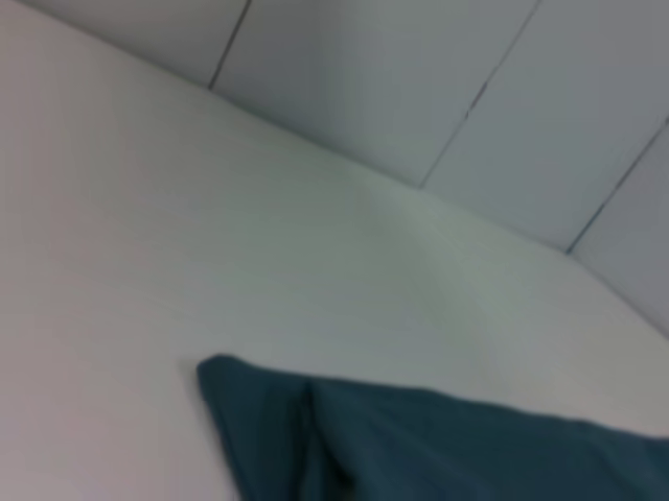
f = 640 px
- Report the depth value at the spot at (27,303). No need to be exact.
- 33 cm
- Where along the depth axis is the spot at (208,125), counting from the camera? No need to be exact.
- 78 cm
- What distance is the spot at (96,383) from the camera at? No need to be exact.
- 30 cm
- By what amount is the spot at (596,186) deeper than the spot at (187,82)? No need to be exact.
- 31 cm
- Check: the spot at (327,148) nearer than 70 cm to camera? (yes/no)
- No
